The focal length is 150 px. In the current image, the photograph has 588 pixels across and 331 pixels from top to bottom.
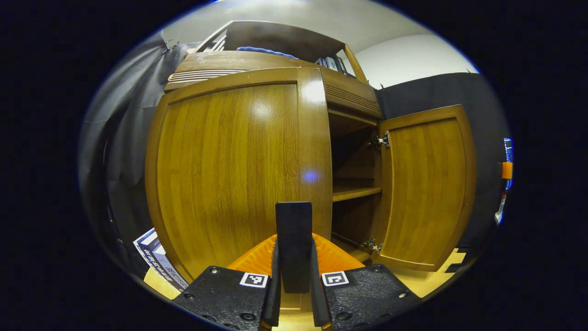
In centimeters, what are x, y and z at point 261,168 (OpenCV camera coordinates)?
(-3.0, 0.0, 13.7)

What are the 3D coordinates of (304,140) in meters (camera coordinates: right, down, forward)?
(0.011, -0.031, 0.140)

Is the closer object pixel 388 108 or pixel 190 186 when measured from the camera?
pixel 190 186

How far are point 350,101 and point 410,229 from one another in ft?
1.30

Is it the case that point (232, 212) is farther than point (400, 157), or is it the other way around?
point (400, 157)

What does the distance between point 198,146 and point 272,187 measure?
90 millimetres

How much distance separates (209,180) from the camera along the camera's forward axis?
0.13m

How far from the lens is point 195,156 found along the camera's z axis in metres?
0.12

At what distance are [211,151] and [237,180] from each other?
0.139 feet

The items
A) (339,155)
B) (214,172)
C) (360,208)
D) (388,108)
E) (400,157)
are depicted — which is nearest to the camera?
(214,172)

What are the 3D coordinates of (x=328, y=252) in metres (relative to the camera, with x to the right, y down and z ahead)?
(0.026, 0.070, 0.090)

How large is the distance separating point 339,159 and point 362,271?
0.49m

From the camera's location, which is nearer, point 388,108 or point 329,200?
point 329,200

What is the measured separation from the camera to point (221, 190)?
0.13 m

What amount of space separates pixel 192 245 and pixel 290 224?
0.425 feet

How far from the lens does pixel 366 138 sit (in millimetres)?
393

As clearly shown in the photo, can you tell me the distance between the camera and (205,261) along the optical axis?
120 mm

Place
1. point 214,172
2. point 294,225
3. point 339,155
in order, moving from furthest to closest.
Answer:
point 339,155
point 214,172
point 294,225

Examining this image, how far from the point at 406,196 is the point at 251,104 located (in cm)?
38.5

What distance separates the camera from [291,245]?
9.9 centimetres

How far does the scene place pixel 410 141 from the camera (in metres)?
0.27

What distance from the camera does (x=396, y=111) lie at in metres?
0.78

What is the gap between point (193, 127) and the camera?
0.407ft
